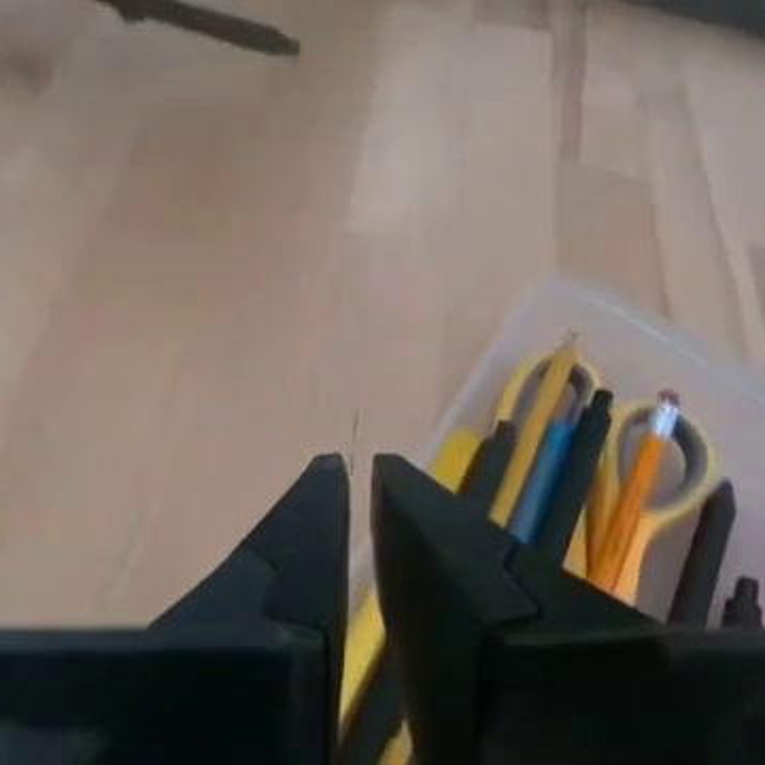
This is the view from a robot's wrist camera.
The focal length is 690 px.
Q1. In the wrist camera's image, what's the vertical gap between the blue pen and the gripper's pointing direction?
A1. Estimate: 5.9 centimetres down.

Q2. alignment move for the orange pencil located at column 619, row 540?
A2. Just 8.9 centimetres right and 6.5 centimetres down.

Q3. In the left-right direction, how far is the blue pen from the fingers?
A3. Something like 6.0 centimetres right.

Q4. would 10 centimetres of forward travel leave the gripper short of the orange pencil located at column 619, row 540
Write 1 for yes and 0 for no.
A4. 0

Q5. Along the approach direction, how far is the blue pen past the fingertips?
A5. Approximately 8.8 centimetres.

